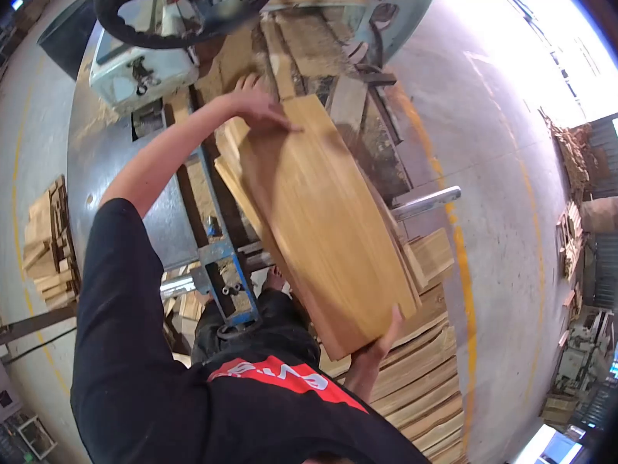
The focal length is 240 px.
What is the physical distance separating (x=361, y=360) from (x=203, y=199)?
0.483 meters

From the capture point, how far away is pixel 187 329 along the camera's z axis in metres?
1.252

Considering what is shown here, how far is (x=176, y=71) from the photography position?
1.385 ft

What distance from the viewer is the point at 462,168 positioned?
1.630 m

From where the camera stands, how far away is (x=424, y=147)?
159.3 cm

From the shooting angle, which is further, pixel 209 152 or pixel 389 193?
pixel 389 193

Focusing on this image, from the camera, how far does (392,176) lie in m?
0.594

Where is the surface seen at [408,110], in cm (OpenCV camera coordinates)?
(80.9, -96.0, 159.2)

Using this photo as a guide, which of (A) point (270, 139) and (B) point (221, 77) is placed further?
(B) point (221, 77)

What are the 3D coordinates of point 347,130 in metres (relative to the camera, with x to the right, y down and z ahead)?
(0.102, -0.259, 0.566)

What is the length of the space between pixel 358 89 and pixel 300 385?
0.686 m

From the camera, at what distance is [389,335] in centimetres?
39.9

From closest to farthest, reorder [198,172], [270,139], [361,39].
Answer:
1. [270,139]
2. [198,172]
3. [361,39]

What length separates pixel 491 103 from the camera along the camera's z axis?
5.726 feet

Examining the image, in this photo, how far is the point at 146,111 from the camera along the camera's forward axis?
0.496 metres

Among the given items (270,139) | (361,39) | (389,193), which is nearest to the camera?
(270,139)

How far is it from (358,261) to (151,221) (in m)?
0.495

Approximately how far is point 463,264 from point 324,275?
1714 mm

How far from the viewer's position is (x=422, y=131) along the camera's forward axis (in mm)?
1602

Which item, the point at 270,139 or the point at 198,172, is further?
the point at 198,172

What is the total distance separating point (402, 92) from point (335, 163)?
1.689m

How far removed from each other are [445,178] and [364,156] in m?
1.385

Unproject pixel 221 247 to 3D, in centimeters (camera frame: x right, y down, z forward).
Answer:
(-19.0, 3.3, 49.1)
